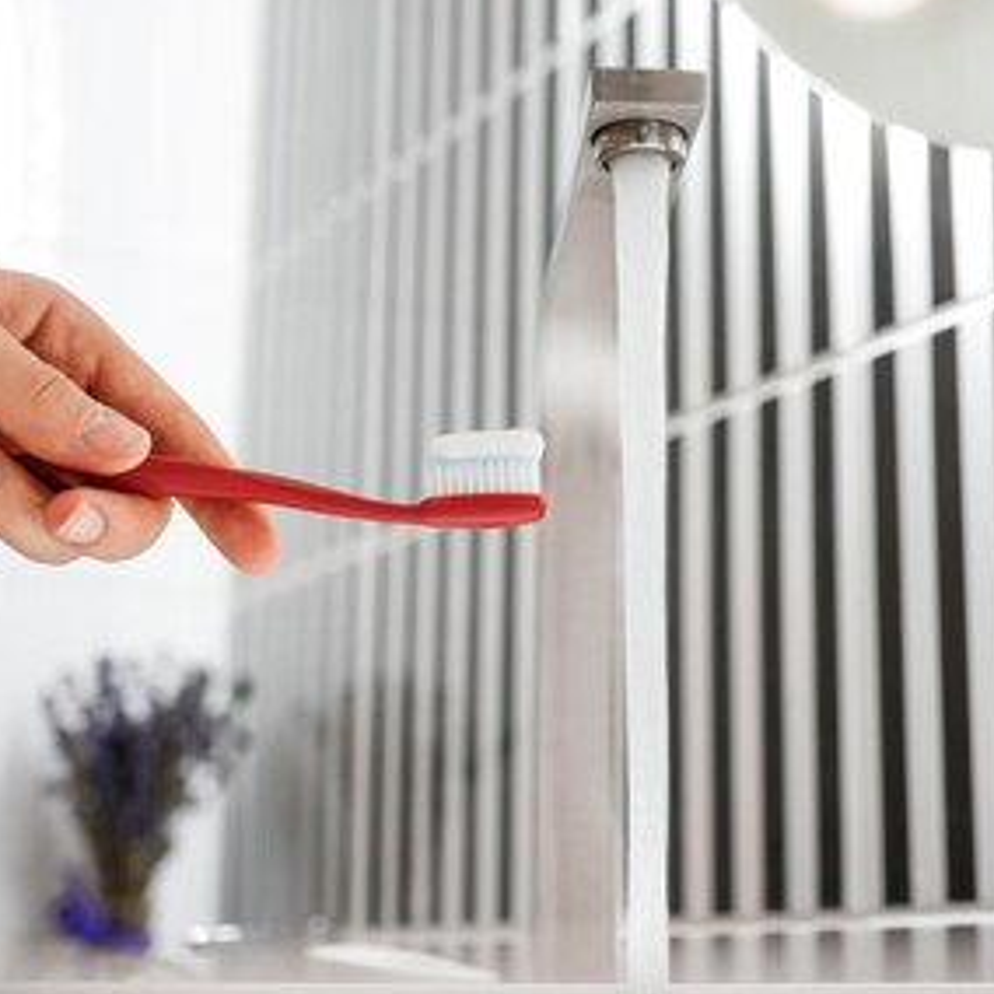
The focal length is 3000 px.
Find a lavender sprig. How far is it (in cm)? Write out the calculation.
Location: (141, 768)
Endpoints: (89, 939), (169, 670)
Size in the image = √((169 - 89)² + (939 - 670)²) = 281 px
True size ≈ 12.9 cm
Depth = focal length · true size / size in the image = 3000 · 12.9 / 281 = 137.7 cm
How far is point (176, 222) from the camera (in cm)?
151.7
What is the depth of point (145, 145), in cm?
151.1
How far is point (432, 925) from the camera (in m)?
1.249
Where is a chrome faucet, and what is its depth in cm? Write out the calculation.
Location: (593, 572)
Endpoints: (593, 978), (614, 75)
Size in the image = √((614 - 593)² + (978 - 75)²) = 903 px
True size ≈ 26.1 cm
Depth = focal length · true size / size in the image = 3000 · 26.1 / 903 = 86.7 cm
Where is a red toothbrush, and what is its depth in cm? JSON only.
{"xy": [449, 481], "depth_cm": 70.5}
